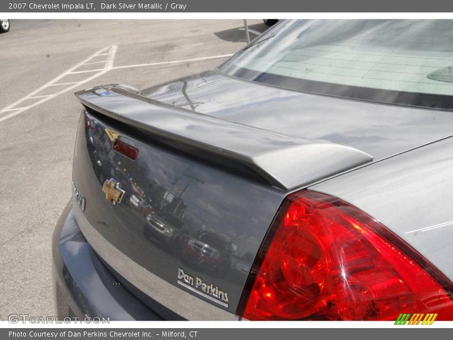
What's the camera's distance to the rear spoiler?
approx. 2.32 meters
